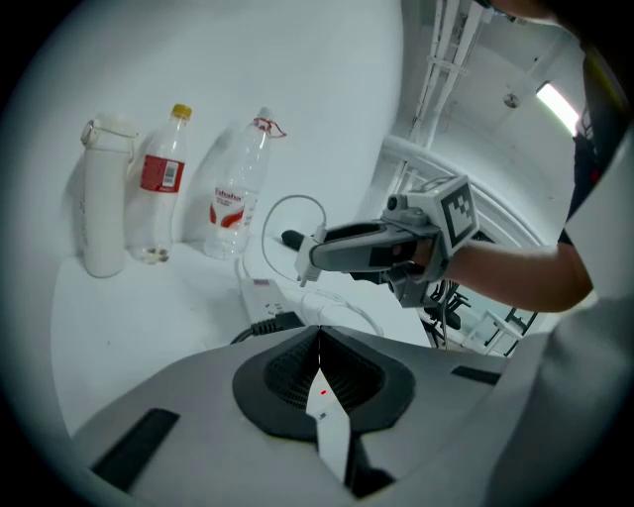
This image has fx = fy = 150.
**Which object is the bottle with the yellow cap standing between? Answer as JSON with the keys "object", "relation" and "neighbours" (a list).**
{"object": "bottle with the yellow cap", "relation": "between", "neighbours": ["white bottle-shaped container", "clear bottle with red markings on its label"]}

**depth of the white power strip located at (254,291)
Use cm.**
21 cm

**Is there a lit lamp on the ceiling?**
Yes, a bright white light is on at the ceiling.

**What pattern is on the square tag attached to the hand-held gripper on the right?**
It has a black-and-white blocky pattern, like a square marker code.

